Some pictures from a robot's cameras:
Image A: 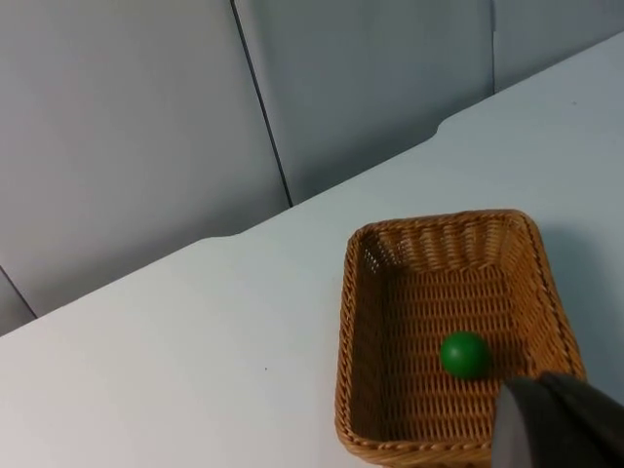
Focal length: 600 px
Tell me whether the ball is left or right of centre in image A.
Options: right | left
right
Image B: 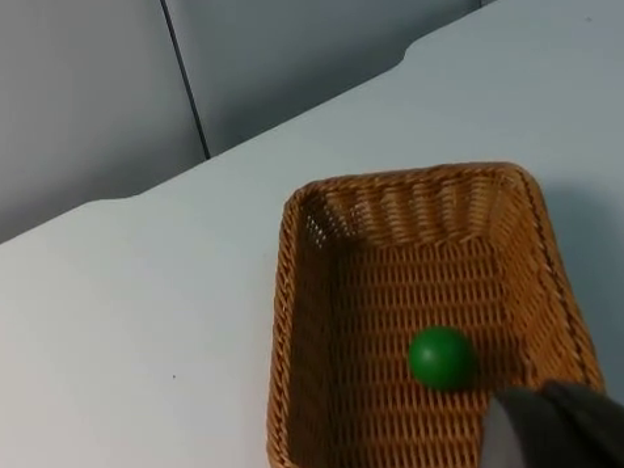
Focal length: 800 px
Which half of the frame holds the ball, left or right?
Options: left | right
right
